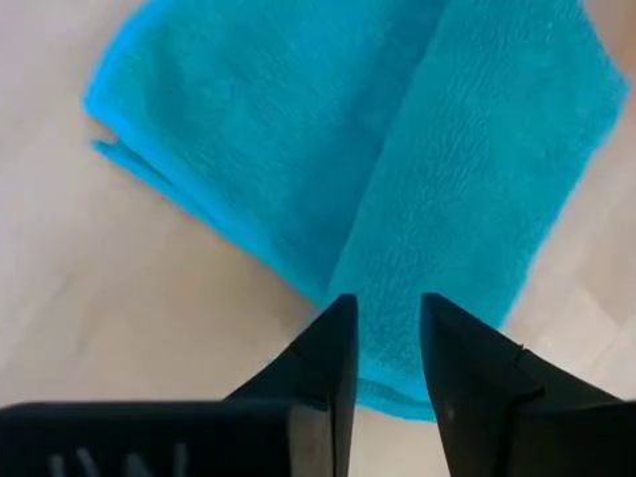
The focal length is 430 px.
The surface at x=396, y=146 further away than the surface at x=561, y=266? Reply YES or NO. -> NO
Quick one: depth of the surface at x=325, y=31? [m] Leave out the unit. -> 0.141
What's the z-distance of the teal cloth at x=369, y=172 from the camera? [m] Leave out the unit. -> 0.150
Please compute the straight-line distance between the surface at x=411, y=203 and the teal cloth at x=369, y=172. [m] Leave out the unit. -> 0.018
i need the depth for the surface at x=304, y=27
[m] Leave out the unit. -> 0.139
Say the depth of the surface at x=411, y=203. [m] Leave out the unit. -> 0.149
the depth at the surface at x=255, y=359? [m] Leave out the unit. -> 0.149
